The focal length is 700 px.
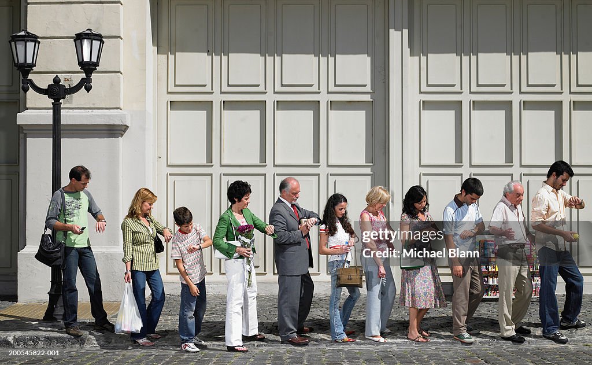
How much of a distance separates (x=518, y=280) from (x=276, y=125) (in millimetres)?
4862

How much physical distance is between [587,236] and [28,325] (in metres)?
8.62

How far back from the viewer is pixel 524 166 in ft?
38.1

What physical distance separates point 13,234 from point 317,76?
18.5 feet

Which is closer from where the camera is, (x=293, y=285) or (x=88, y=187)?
(x=293, y=285)

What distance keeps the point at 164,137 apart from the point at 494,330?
603 cm

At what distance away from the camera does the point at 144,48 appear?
11031 mm

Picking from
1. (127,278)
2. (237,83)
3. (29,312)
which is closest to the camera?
(127,278)

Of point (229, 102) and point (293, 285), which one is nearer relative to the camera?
point (293, 285)

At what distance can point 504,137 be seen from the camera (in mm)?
11633

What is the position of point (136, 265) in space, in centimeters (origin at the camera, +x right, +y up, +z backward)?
(-181, -94, -794)

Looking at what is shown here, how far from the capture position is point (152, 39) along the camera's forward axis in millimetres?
11414

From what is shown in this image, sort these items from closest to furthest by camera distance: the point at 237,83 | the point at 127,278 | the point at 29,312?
the point at 127,278 < the point at 29,312 < the point at 237,83

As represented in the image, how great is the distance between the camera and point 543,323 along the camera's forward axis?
327 inches

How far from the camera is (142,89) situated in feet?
36.0

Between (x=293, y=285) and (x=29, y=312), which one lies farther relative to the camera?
(x=29, y=312)

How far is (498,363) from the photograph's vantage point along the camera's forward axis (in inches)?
282

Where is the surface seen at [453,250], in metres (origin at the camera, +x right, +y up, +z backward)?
(1.82, -0.78, -8.10)

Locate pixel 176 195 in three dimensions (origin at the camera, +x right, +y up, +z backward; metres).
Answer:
(-1.98, -0.21, -11.59)

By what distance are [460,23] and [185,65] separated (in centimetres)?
459

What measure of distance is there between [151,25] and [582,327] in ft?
25.6

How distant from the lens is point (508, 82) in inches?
456

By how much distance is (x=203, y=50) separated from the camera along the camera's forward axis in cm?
1157
